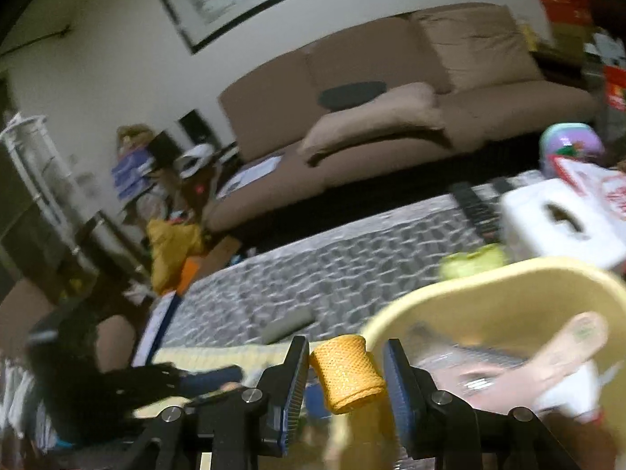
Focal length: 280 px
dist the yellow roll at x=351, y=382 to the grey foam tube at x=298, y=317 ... 322 mm
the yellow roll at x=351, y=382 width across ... 24 mm
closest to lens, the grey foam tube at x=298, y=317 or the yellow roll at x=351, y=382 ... the yellow roll
